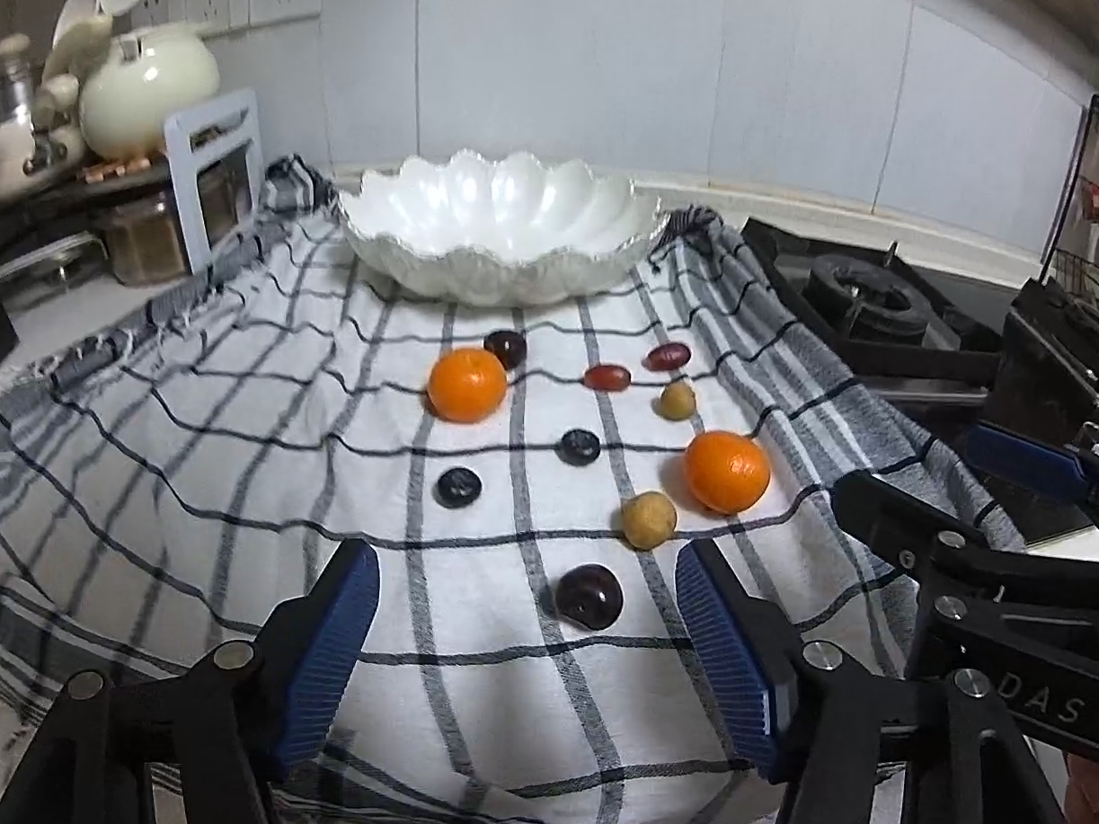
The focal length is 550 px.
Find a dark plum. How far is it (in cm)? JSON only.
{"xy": [586, 595], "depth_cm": 21.4}
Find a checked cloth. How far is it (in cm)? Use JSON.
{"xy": [191, 475], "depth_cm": 27.4}
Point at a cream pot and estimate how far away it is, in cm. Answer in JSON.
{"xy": [146, 91], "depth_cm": 36.1}
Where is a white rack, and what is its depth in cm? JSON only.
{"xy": [214, 179], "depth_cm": 46.0}
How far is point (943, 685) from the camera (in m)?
0.063
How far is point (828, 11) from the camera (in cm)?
45.1
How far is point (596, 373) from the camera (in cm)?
34.8
